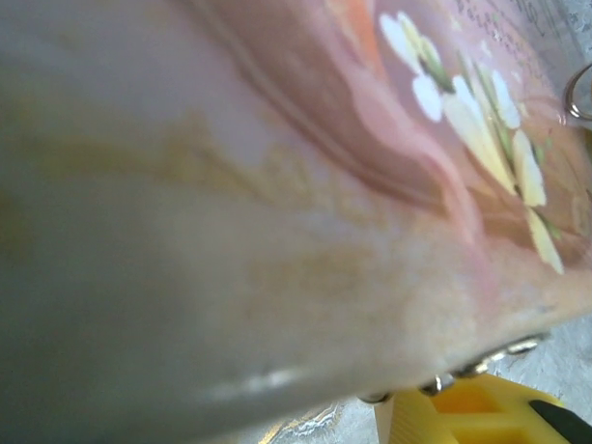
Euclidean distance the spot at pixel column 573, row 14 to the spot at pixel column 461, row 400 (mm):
695
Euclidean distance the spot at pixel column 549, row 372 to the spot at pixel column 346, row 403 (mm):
197
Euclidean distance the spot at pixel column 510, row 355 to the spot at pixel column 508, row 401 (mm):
186
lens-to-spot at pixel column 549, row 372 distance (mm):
248
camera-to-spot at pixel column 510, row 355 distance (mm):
218
